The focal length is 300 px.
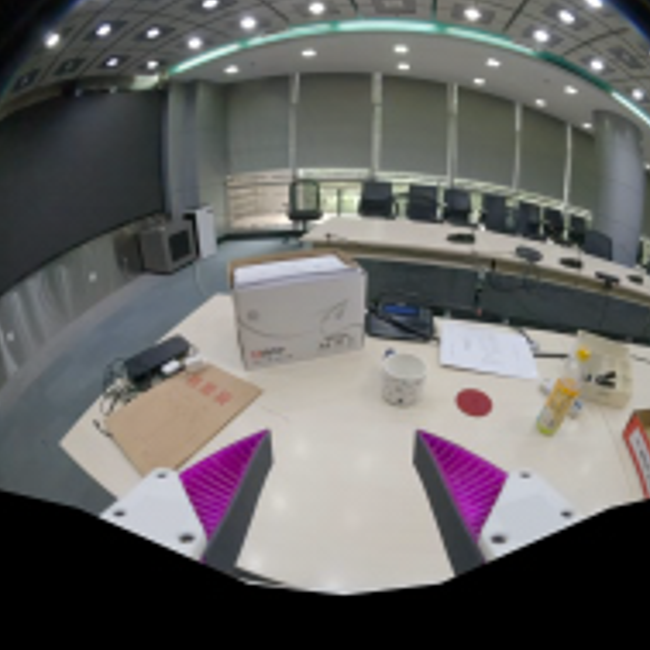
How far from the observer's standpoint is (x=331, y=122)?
14.110ft

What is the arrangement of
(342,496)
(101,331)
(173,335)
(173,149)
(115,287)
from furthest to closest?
(173,149) → (115,287) → (101,331) → (173,335) → (342,496)

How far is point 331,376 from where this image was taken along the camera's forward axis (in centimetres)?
71.4

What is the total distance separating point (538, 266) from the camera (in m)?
1.599

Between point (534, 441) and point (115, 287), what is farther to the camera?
point (115, 287)

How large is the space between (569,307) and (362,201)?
336.6cm

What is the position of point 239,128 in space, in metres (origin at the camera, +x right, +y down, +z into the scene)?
(-1.606, -3.497, 4.394)

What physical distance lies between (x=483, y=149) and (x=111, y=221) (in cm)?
598.9

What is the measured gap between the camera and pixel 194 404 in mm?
622

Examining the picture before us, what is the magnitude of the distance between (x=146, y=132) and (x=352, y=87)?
342.4cm

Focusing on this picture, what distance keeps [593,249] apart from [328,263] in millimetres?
3671

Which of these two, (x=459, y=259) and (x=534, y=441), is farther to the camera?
(x=459, y=259)

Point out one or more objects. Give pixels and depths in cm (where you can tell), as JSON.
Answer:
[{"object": "white table", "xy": [338, 455], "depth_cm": 51.4}, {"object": "small white cup", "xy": [404, 376]}, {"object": "white box", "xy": [297, 304], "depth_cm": 68.5}]

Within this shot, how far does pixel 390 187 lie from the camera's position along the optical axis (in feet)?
14.772

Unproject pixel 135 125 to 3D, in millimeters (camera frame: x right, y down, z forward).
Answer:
(-2575, -2608, 2642)

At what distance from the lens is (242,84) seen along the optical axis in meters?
3.938

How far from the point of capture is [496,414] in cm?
56.8

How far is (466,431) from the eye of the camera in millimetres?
539
